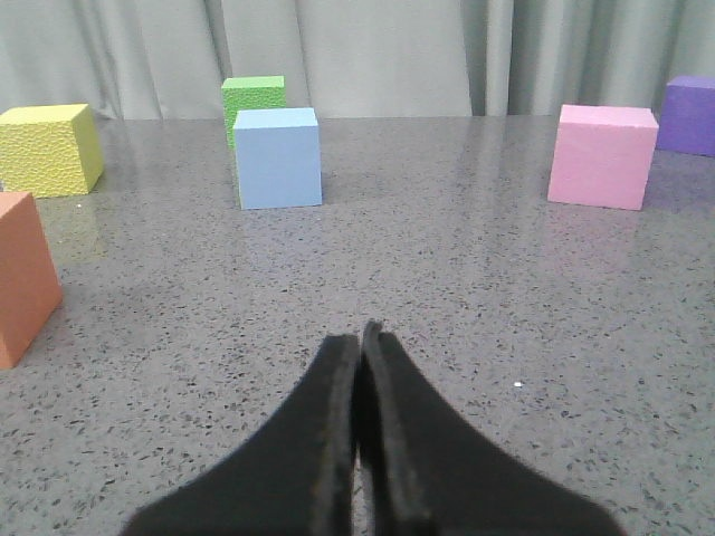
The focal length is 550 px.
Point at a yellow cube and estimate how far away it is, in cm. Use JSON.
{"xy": [50, 153], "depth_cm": 42.4}
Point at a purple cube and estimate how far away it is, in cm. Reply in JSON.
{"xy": [686, 131], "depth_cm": 50.3}
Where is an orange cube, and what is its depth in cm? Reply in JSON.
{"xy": [30, 293], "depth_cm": 26.4}
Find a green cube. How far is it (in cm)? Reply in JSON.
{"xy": [247, 92], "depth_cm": 53.1}
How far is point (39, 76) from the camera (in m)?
0.667
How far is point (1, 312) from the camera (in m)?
0.238
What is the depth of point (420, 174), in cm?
47.5
